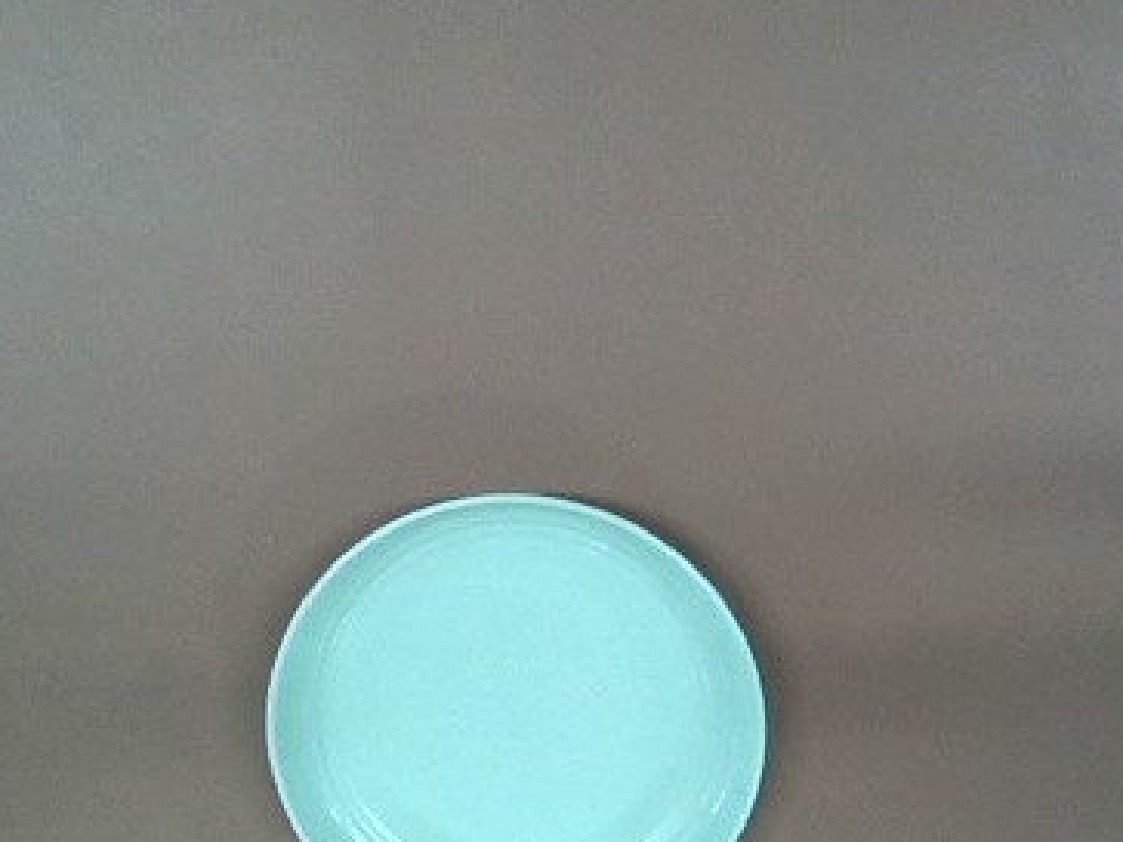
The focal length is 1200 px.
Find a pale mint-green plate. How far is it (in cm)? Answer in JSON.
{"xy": [519, 726], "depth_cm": 49.4}
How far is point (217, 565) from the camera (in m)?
0.487
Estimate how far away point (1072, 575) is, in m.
0.479
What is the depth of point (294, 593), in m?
0.488
